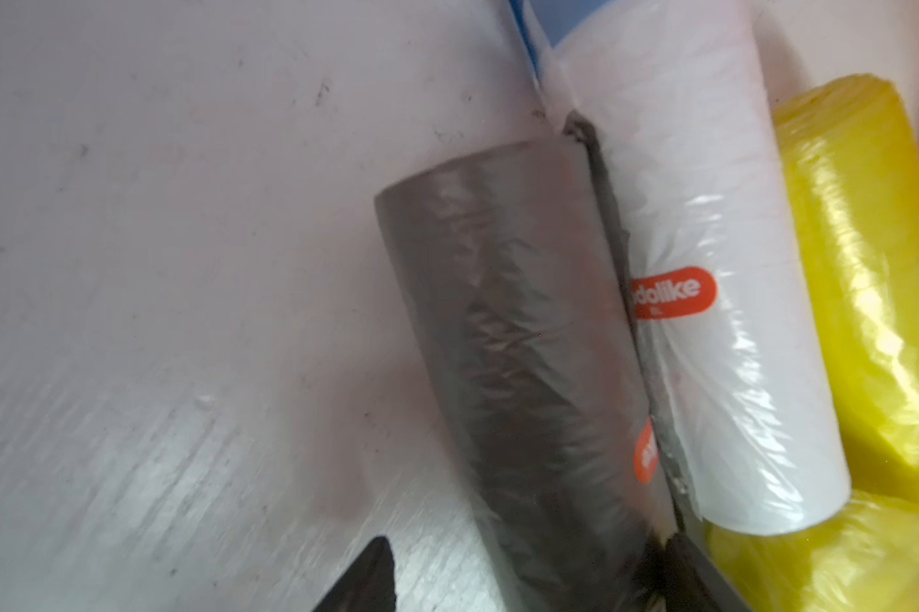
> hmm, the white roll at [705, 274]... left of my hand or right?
right
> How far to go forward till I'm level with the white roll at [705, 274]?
2.6 centimetres
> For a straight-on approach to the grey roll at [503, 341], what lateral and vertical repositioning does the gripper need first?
left by 0.3 centimetres / up by 5.0 centimetres
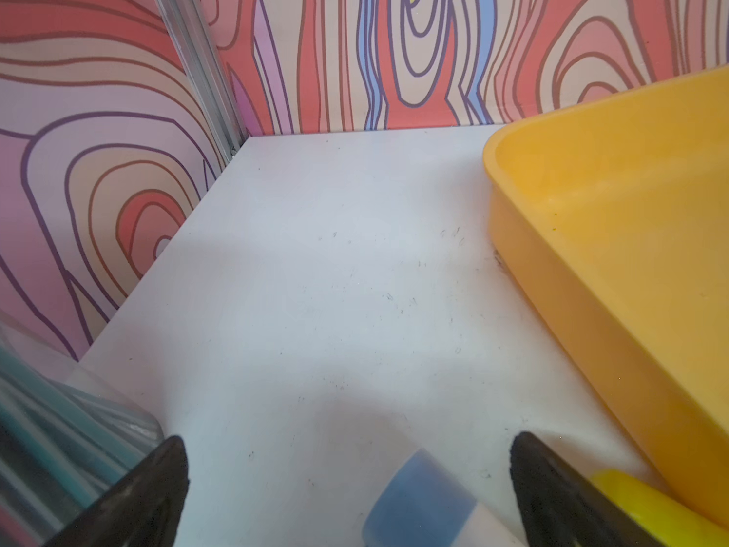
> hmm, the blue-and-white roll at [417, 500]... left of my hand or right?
right
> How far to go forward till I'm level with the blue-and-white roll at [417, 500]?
1.4 centimetres
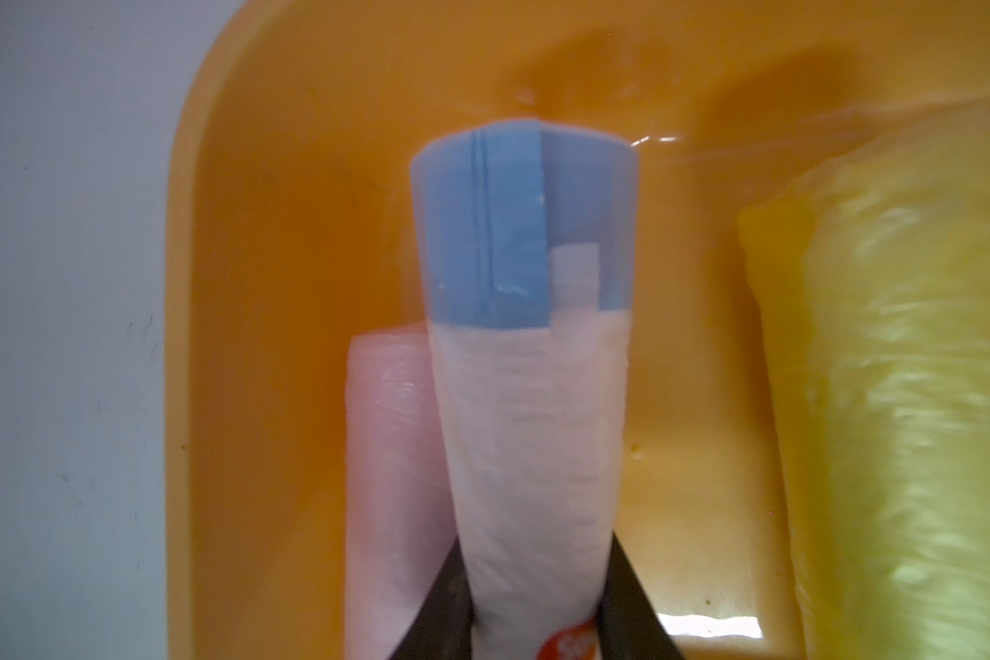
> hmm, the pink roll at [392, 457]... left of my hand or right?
left
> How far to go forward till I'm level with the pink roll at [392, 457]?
1.2 centimetres
